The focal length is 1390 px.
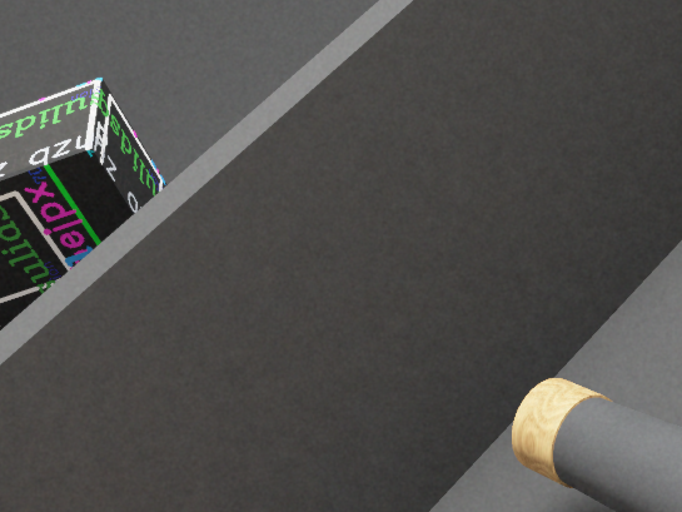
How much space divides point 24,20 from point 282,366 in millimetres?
540

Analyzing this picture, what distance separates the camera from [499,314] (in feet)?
1.564

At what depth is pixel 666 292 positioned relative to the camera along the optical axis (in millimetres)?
517

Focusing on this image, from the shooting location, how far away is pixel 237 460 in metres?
0.418

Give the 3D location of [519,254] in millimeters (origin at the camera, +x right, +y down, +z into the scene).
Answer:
(61, 0, 473)

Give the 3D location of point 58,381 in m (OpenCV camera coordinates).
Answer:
(-0.074, 0.033, 0.368)

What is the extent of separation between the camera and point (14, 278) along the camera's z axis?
440 mm

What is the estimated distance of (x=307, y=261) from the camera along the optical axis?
0.411 m

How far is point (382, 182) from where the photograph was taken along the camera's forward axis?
42.1cm

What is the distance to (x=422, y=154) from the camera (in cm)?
42.8

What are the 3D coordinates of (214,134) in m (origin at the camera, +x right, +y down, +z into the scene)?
(-0.065, -0.062, 0.714)

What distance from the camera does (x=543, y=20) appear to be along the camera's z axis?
0.444 meters

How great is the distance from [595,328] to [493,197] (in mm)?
87

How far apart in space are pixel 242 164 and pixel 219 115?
0.346m

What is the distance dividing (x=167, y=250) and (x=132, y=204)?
54 millimetres

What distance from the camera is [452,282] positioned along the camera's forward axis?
1.494ft

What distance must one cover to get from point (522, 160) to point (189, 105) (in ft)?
1.052
